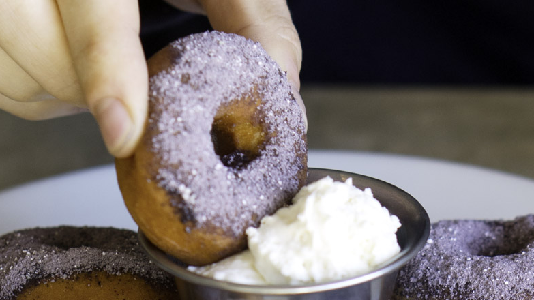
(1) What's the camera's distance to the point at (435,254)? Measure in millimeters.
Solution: 288
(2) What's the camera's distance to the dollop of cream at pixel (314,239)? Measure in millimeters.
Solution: 241
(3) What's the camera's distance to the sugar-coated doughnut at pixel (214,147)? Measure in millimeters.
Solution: 260
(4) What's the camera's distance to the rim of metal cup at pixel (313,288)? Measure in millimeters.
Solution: 238
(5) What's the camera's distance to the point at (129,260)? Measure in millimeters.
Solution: 281
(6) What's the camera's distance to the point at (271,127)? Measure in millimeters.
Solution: 260
